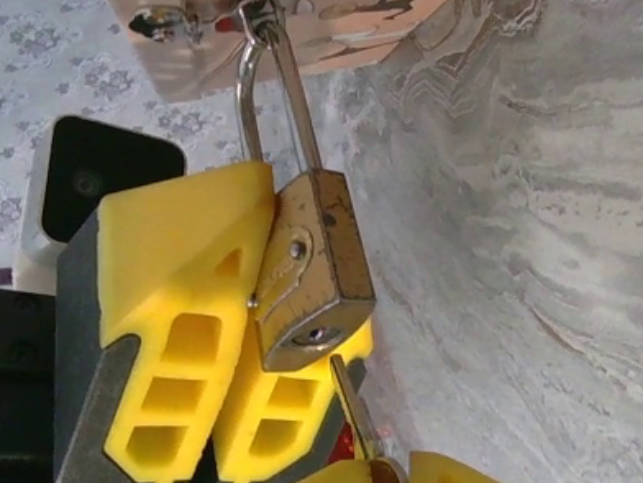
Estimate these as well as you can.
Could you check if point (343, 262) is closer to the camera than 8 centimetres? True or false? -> false
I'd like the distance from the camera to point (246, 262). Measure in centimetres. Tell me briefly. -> From the lens, point (246, 262) is about 11.6 centimetres away.
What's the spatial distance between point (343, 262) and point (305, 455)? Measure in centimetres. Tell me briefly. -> A string stretched from point (343, 262) to point (305, 455) would measure 6.1 centimetres.
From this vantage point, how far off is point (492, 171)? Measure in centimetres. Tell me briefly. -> Measured from the camera, point (492, 171) is 17.2 centimetres away.
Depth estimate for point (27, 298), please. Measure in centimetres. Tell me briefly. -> From the lens, point (27, 298) is about 17.0 centimetres away.
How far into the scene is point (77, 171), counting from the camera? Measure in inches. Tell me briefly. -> The camera is separated from point (77, 171) by 7.7 inches.
